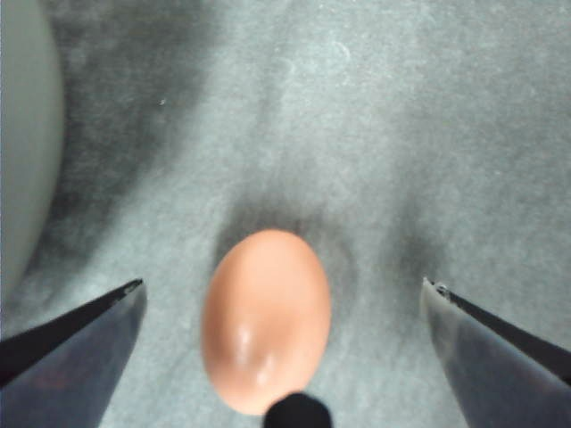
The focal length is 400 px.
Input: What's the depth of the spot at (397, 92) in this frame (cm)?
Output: 16.8 centimeters
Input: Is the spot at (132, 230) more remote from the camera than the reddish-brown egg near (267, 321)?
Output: yes
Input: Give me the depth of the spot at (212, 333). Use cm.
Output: 12.9 centimeters
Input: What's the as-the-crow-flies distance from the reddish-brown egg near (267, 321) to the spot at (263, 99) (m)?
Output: 0.097 meters
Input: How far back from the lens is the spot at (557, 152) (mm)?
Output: 157 millimeters
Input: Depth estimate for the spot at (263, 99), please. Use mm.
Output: 174 millimeters
